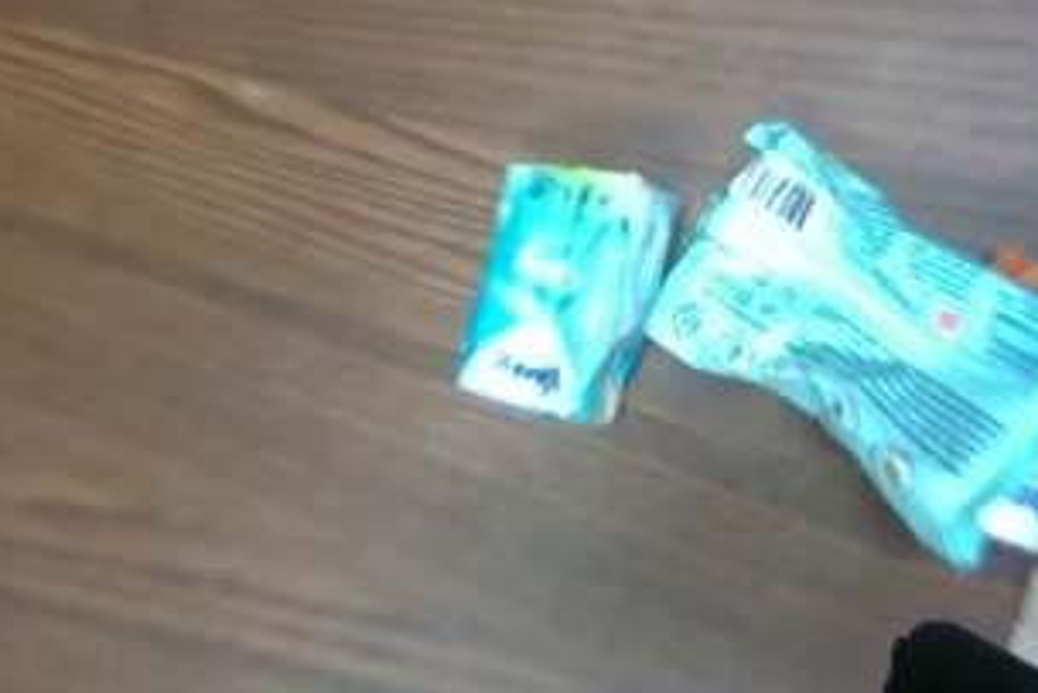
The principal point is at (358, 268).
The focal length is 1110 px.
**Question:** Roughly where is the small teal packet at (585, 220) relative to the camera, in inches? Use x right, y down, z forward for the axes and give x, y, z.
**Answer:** 2.7, -0.6, 13.1

